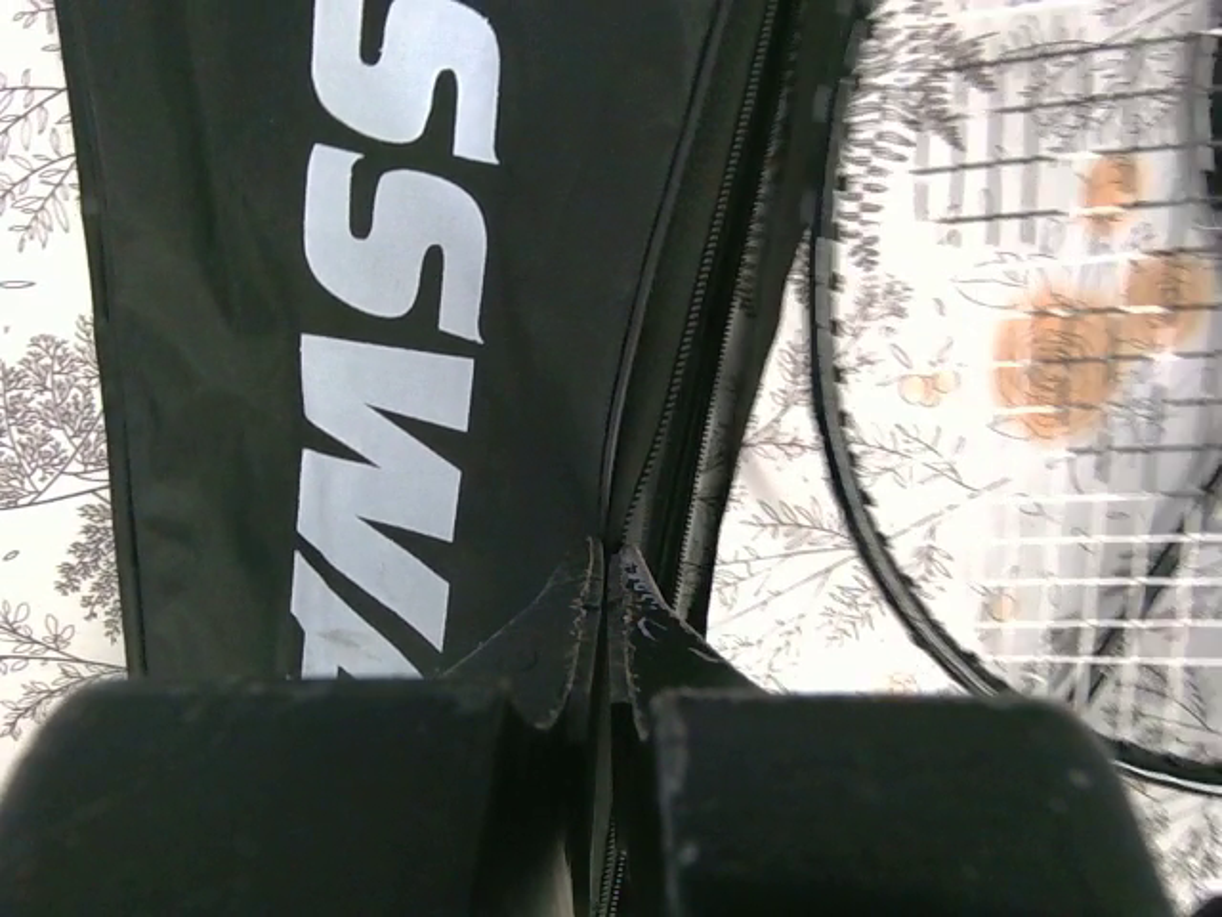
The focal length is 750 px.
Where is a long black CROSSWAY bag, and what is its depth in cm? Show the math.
Position in the image: (440, 262)
Edges: (98, 339), (770, 339)
Apparent span = 770 - 98 = 672 px
Physical span ~ 17.9 cm
Depth = focal length * physical span / apparent span = 750 * 17.9 / 672 = 20.0 cm
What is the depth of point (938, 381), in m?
0.22
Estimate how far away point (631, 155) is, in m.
0.19
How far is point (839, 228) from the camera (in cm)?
21.4
